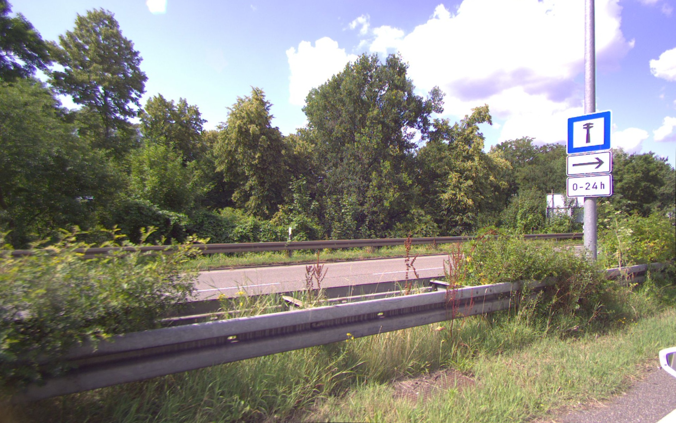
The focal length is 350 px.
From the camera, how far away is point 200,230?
16.0 metres

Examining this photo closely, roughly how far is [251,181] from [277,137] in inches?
159

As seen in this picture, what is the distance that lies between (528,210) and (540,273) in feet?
86.9

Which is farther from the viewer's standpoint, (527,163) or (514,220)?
(527,163)

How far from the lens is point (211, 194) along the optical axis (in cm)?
3215

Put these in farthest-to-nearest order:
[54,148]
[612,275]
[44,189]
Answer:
[44,189]
[54,148]
[612,275]

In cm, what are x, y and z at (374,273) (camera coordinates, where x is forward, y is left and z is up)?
(991, -96, -162)

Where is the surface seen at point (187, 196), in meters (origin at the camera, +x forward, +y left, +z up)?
(16.99, 7.51, 0.85)

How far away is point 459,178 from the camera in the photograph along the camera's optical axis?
29.4 m

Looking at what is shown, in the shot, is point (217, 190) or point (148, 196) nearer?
point (148, 196)

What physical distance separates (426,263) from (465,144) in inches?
831

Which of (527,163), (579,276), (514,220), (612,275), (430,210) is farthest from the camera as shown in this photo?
(527,163)

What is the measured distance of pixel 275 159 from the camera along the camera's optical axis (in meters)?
28.9

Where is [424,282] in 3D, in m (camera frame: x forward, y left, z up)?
(8.31, -2.01, -1.57)

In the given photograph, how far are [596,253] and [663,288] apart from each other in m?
1.03

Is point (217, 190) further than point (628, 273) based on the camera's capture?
Yes

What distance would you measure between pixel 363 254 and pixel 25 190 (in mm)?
12898

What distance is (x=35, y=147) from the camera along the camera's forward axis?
11.0 m

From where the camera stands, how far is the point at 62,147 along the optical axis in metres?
12.1

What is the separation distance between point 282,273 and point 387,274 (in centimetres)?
308

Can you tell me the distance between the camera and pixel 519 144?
71277mm

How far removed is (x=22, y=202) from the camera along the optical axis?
1159 cm

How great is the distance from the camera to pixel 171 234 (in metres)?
15.3
